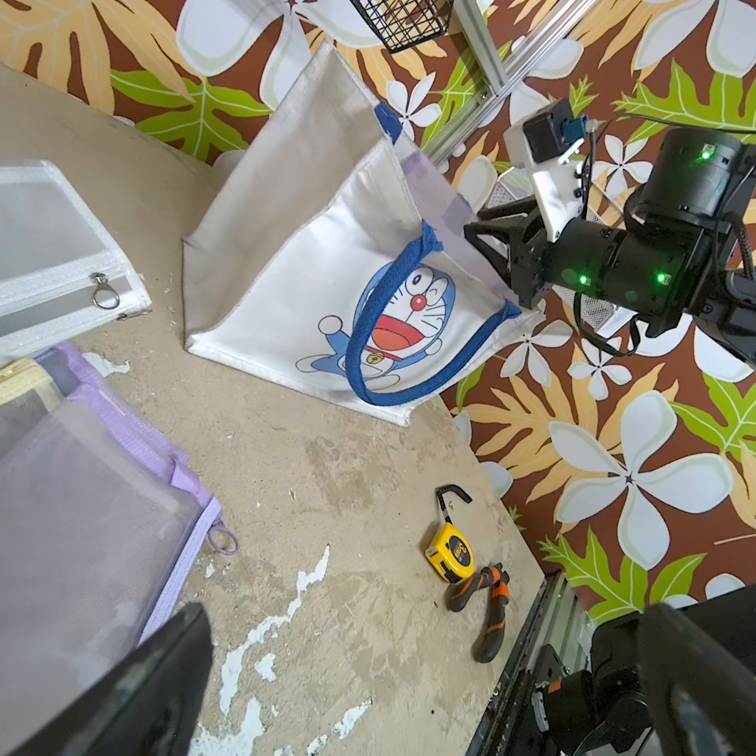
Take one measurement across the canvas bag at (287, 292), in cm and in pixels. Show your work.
Actual size ≈ 22.4 cm
Opposite edges: (204, 356), (412, 198)
Size in the image = sqrt((412 - 204)^2 + (356 - 198)^2) = 261 px
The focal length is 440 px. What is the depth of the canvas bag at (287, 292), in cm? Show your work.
Distance = focal length * actual size / size in the image = 440 * 22.4 / 261 = 37.8 cm
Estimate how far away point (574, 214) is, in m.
0.384
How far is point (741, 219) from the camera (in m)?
0.318
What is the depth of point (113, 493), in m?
0.267
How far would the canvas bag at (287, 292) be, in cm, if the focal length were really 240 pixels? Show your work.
Distance = focal length * actual size / size in the image = 240 * 22.4 / 261 = 20.6 cm
